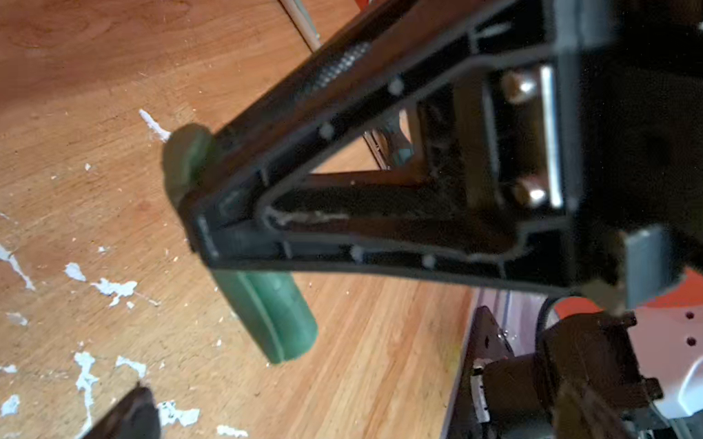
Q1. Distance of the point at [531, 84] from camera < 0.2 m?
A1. yep

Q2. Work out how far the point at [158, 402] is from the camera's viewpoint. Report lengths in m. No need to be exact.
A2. About 0.23 m from the camera.

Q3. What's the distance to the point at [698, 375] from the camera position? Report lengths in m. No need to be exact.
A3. Roughly 0.34 m.

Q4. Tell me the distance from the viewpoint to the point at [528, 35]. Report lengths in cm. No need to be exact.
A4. Maybe 8 cm.

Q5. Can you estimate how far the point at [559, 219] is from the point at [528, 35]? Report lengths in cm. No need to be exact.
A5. The distance is about 3 cm.

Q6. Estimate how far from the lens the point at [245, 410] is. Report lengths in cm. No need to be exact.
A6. I'd estimate 26 cm.

